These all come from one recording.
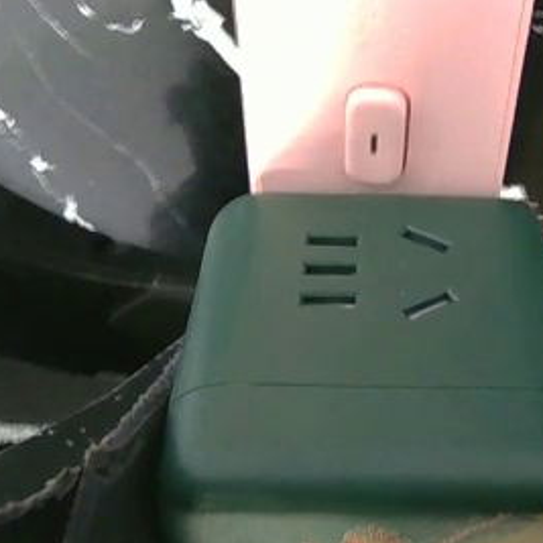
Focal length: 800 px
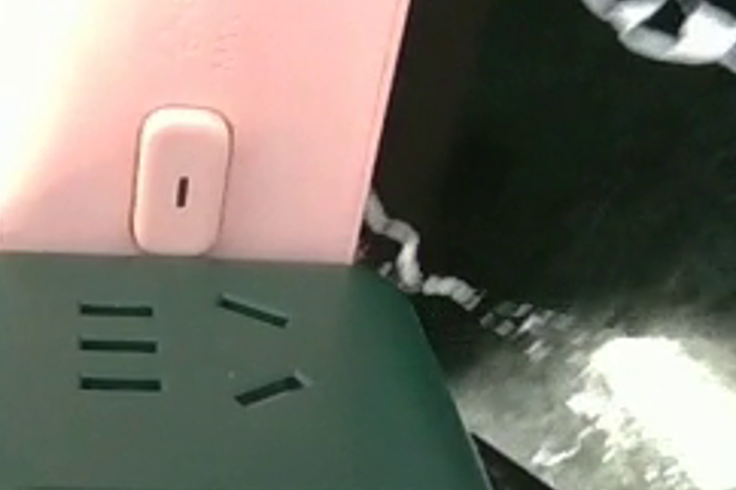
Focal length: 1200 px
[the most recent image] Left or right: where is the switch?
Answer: left
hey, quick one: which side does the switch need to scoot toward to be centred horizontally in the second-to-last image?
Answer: left
